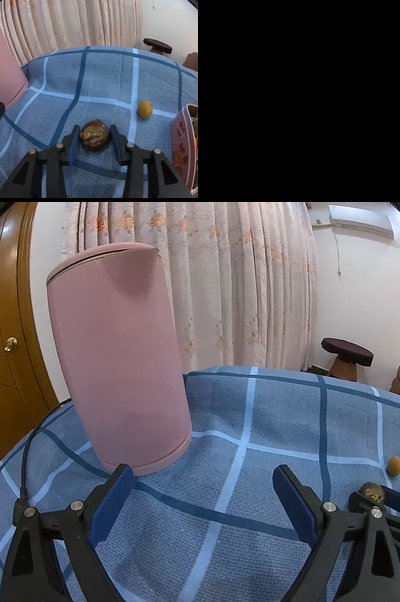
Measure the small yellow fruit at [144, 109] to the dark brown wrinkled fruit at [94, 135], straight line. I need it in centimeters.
Roughly 8.0 cm.
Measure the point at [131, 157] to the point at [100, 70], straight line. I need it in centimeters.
Roughly 15.3 cm.
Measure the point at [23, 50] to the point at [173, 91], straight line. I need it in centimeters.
Roughly 94.1 cm.
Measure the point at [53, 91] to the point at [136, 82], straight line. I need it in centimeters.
Roughly 17.0 cm.
